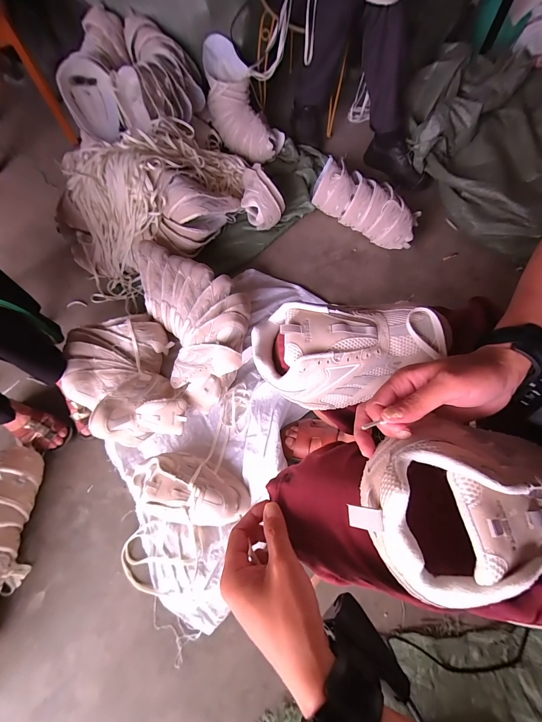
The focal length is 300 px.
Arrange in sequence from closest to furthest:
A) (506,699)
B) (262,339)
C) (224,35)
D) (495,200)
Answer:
(262,339)
(506,699)
(495,200)
(224,35)

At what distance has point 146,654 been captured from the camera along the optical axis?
625 mm

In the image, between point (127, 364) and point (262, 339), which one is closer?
point (262, 339)

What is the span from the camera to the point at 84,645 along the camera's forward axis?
24.84 inches

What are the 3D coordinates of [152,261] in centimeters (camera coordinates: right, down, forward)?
(-32.4, -27.3, 82.5)

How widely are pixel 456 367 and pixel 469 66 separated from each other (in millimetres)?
1378

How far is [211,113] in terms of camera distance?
119.9 centimetres

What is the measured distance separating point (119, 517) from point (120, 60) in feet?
4.817

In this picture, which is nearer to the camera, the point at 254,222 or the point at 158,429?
the point at 158,429

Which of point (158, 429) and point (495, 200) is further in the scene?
point (495, 200)

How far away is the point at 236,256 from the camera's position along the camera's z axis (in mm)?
1073

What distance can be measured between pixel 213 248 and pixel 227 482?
763 mm

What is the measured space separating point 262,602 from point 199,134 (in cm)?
145.6

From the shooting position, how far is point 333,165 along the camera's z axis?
1031 millimetres

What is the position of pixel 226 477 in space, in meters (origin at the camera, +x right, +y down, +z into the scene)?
(-0.113, 0.293, 0.760)

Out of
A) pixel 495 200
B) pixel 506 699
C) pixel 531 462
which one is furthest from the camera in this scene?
pixel 495 200

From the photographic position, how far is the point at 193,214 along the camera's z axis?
920mm

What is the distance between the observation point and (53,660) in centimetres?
62.1

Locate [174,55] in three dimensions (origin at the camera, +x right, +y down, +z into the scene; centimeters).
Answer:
(-33.8, -107.5, 106.0)

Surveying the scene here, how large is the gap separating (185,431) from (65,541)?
14.48 inches

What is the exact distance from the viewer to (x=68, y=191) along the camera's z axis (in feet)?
2.746

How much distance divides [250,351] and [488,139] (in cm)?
123.8

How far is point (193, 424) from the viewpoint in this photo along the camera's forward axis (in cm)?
81.5
